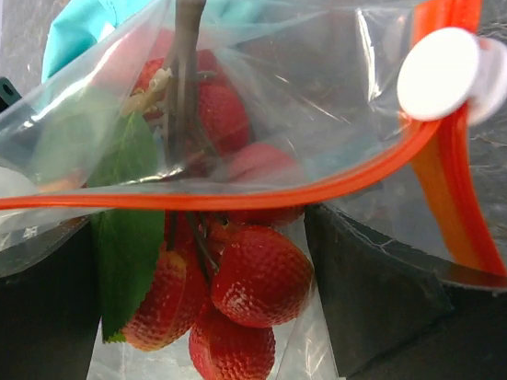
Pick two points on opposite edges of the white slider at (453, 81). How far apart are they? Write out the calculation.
Physical span ~ 2.7 cm
Opposite edges: (451, 112), (459, 29)
Apparent span = sqrt((459 - 451)**2 + (112 - 29)**2) = 83 px
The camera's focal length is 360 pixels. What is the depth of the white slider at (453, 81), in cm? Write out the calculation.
Distance = focal length * physical span / apparent span = 360 * 2.7 / 83 = 11.7 cm
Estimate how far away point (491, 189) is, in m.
0.129
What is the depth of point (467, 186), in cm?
12.6
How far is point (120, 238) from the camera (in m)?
0.113
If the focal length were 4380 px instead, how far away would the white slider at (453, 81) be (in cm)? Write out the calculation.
Distance = focal length * physical span / apparent span = 4380 * 2.7 / 83 = 142.5 cm
